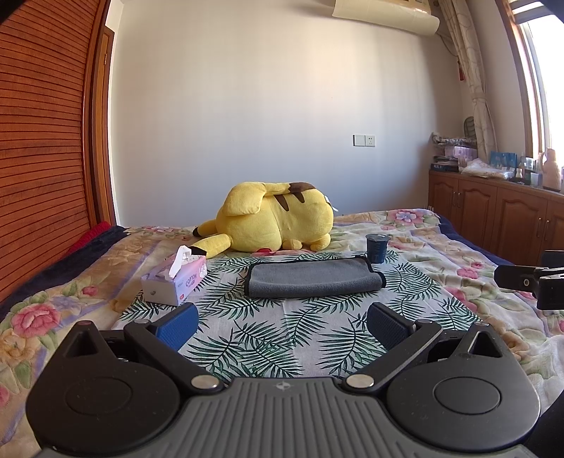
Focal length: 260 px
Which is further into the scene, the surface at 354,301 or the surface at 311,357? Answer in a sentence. Checking the surface at 354,301 against the surface at 311,357, the farther from the camera turns out to be the surface at 354,301.
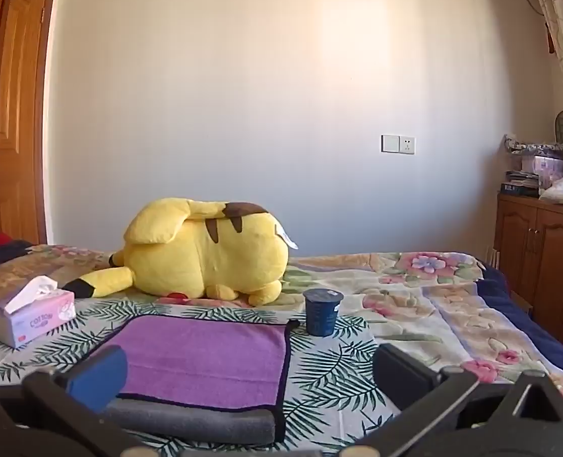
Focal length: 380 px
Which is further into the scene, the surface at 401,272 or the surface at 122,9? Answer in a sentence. Checking the surface at 401,272 against the surface at 122,9, the farther from the camera turns out to be the surface at 122,9.
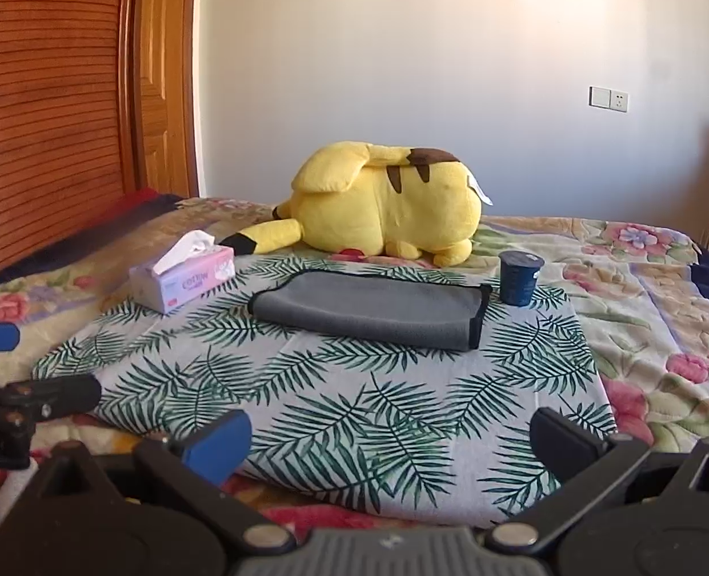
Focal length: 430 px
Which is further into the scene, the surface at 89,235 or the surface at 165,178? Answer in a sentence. Checking the surface at 89,235 against the surface at 165,178, the farther from the camera turns out to be the surface at 165,178.
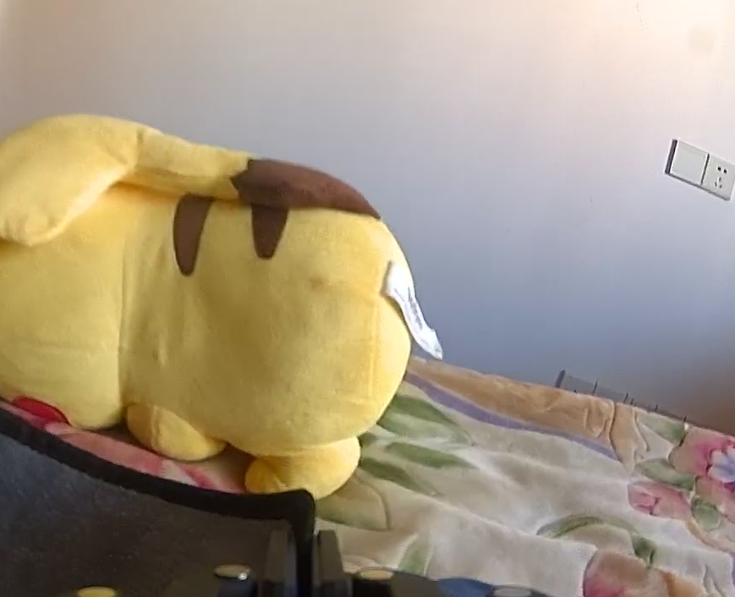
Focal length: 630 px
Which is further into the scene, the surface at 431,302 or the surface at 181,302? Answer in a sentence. Checking the surface at 431,302 against the surface at 181,302, the farther from the camera turns out to be the surface at 431,302.
